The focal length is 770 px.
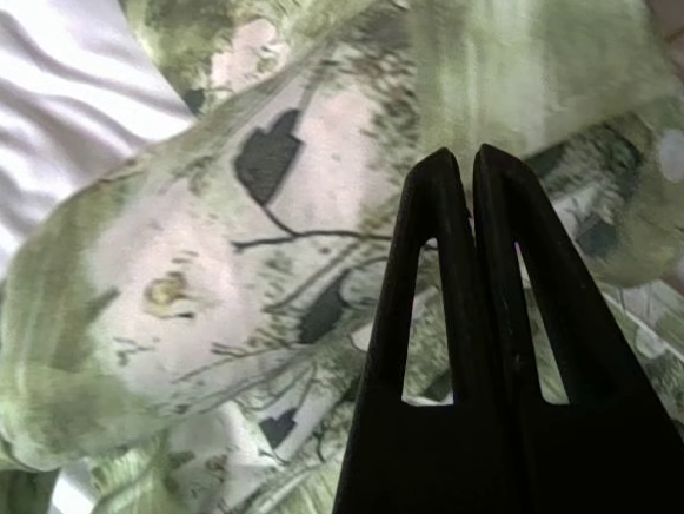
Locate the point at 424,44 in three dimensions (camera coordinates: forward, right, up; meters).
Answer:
(0.162, 0.018, 0.046)

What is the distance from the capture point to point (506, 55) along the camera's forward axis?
6.07 inches

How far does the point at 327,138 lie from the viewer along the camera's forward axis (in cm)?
16.9

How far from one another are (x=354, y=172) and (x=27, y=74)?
0.322 metres

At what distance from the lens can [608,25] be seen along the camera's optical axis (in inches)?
5.74

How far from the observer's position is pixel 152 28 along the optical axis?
42.6 cm

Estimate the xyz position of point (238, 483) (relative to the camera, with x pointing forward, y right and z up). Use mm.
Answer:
(376, -48, -107)

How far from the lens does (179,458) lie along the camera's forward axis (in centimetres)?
37.5

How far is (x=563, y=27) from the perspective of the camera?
0.149 m

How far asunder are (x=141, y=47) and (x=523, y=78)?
33.5cm

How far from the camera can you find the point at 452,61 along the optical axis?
0.159 metres

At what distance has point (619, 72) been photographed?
0.145 m

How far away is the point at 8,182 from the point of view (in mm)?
401

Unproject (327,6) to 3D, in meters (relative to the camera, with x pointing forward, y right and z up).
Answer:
(0.394, -0.007, 0.131)
